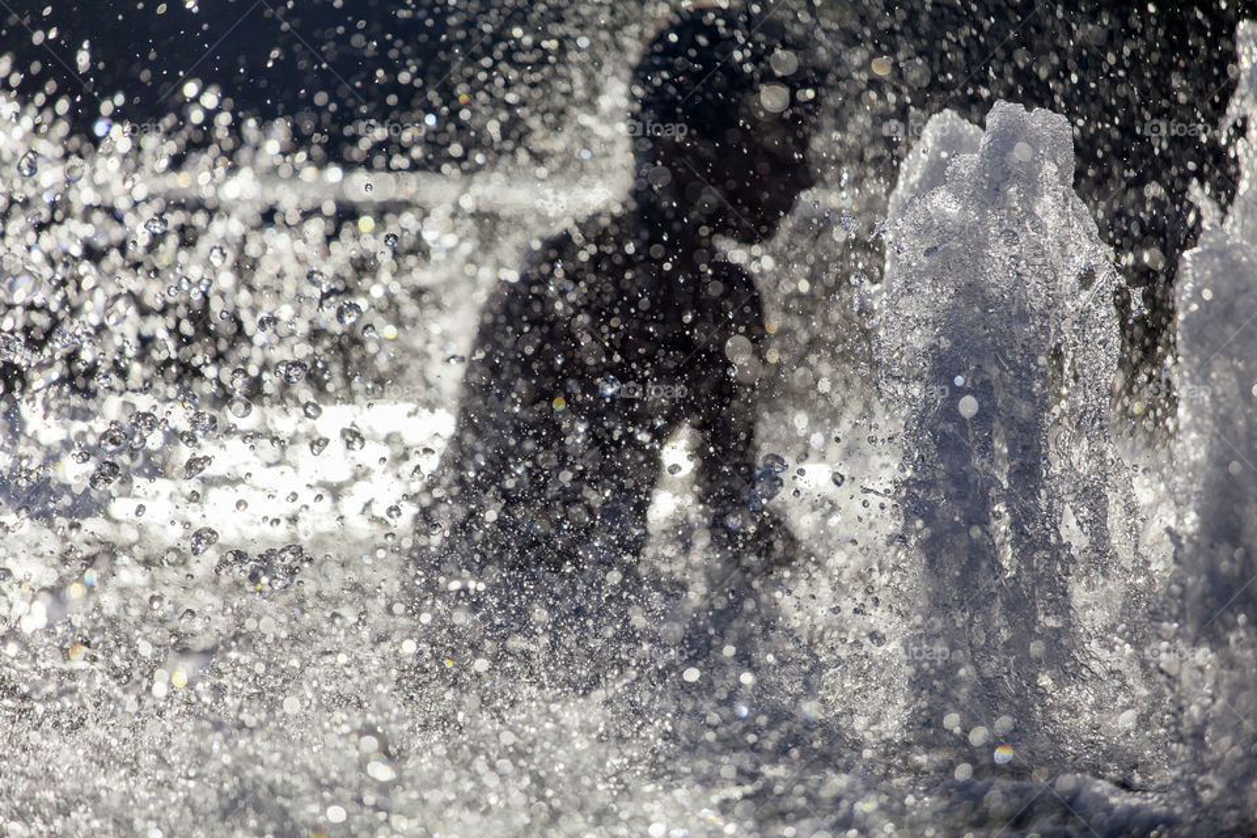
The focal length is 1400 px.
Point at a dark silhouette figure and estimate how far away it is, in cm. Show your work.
Location: (637, 326)
Edges: (530, 566), (766, 24)
Size in the image = sqrt((766 - 530)^2 + (566 - 24)^2) = 591 px
Actual size ≈ 67.0 cm
Distance = focal length * actual size / size in the image = 1400 * 67.0 / 591 = 158.7 cm
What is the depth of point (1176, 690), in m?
1.697
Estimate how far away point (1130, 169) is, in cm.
179.7
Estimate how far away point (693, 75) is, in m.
1.655
